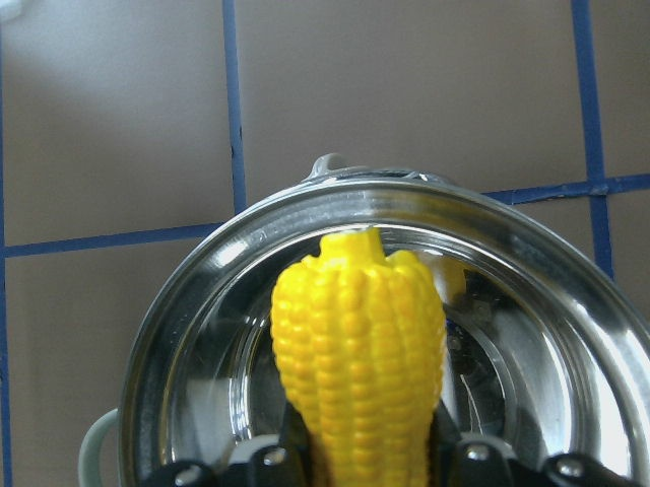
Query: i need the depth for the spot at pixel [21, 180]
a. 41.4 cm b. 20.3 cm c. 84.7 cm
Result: a
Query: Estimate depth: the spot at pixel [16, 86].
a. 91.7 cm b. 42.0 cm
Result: b
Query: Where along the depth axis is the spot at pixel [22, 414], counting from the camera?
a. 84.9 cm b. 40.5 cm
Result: b
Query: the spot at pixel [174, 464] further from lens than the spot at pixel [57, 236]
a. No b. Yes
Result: a
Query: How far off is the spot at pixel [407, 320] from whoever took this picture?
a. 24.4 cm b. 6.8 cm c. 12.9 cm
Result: c
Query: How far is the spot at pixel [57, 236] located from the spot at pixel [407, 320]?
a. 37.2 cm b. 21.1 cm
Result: a
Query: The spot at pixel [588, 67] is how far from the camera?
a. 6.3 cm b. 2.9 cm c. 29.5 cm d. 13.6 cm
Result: c
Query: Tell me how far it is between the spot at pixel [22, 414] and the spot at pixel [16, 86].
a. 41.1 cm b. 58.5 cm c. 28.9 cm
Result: c
